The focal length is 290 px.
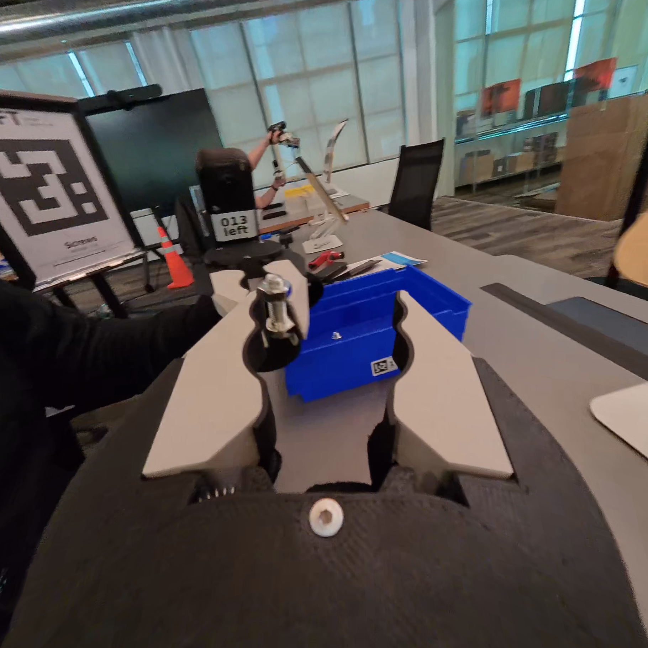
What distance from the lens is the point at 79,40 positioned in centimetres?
343.7

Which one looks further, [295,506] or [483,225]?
[483,225]

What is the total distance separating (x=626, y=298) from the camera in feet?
1.672

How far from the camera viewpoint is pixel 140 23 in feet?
10.738

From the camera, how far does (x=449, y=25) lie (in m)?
3.898

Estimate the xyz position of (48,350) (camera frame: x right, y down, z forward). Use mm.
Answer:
(-336, 32, 360)

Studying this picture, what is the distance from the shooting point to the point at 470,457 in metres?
0.063

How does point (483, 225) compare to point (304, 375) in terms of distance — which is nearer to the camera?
point (304, 375)

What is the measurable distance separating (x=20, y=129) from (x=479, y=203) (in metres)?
4.724

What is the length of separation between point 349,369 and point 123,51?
5379mm

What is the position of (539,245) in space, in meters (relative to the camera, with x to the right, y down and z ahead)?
(1.886, -0.687, 2.441)

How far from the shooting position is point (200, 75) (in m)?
3.923

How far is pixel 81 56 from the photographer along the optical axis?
11.702ft

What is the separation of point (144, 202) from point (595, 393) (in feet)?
13.145

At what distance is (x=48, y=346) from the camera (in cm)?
35.9

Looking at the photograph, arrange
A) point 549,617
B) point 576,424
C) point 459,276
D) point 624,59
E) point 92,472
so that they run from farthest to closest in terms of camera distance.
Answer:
point 624,59
point 459,276
point 576,424
point 92,472
point 549,617

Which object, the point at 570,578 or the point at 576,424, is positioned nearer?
the point at 570,578

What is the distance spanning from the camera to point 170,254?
11.368 ft

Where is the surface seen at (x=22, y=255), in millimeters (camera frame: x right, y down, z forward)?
(-532, -122, 518)

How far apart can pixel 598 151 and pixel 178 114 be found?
158.15 inches

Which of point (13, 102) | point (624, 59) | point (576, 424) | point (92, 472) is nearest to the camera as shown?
point (92, 472)

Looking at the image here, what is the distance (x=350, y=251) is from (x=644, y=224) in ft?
2.939

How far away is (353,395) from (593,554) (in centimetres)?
40.7
